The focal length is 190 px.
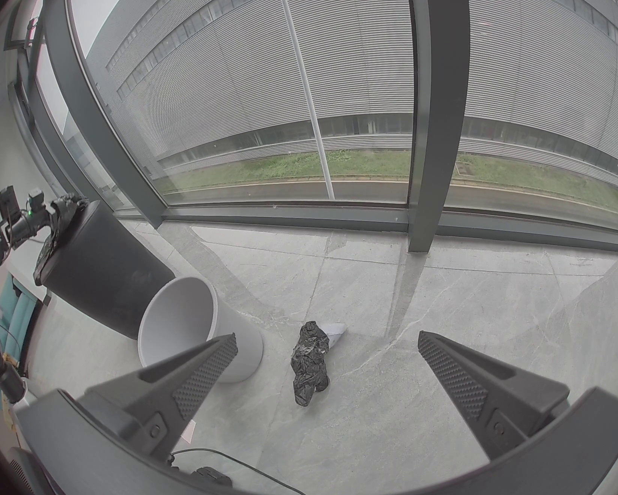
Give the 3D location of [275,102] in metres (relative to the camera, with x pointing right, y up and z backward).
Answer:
(-0.102, 0.405, -0.466)

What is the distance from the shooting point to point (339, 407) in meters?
0.37

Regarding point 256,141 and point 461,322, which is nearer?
point 461,322

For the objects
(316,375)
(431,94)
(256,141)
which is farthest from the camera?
(256,141)

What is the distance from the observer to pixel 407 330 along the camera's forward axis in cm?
42.7

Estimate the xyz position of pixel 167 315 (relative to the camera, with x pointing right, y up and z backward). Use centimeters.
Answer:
(-34.6, -16.7, -41.0)

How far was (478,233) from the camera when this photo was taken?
48.5cm

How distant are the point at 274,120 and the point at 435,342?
2.068 feet

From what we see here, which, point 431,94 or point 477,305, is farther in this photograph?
point 477,305

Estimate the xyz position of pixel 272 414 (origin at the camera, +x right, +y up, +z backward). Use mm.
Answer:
(-93, -402, -387)

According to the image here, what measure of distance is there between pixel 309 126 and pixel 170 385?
0.60 metres

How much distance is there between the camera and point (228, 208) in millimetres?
901

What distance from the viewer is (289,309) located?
1.816ft

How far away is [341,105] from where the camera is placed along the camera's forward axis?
0.43 meters

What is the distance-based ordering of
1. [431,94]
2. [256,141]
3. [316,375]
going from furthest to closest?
[256,141] > [316,375] > [431,94]

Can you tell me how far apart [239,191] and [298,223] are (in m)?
0.33

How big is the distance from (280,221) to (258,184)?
176 mm

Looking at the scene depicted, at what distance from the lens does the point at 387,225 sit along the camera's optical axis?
60.5cm

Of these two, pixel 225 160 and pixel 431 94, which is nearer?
pixel 431 94

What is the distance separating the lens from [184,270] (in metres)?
0.79

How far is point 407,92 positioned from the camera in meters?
0.35

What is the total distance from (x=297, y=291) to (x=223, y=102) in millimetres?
637

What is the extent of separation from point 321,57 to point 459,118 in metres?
0.34
